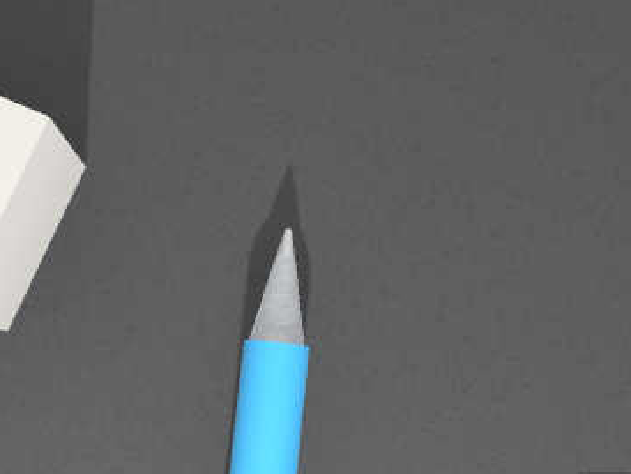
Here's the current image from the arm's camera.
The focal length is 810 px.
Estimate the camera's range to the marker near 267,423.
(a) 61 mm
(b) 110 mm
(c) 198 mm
(c) 198 mm
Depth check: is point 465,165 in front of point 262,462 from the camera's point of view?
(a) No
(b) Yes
(a) No
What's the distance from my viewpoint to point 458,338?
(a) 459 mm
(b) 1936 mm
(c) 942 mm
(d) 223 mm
(d) 223 mm
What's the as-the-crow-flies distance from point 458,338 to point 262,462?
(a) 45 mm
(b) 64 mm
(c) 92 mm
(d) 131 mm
(b) 64 mm
